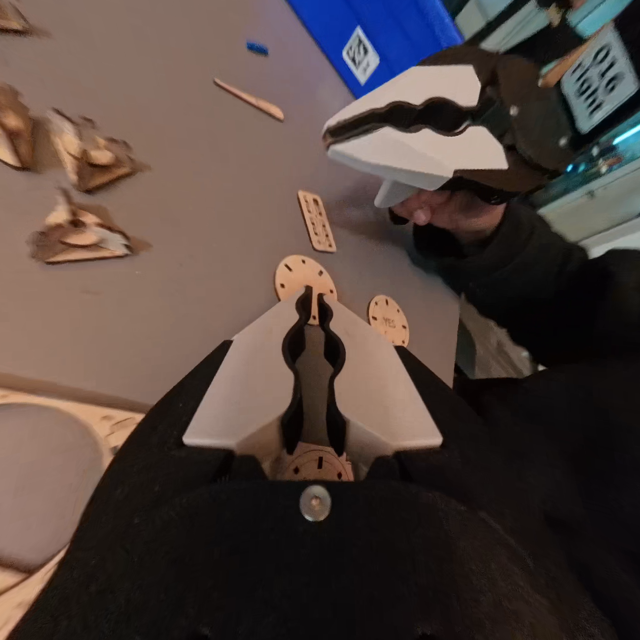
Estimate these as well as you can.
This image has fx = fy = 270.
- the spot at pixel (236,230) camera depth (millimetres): 172
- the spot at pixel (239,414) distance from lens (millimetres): 71
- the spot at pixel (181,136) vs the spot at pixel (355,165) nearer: spot at pixel (355,165)
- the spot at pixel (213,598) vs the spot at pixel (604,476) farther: spot at pixel (604,476)
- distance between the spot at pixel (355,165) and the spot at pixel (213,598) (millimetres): 156
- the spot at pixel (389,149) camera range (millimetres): 129
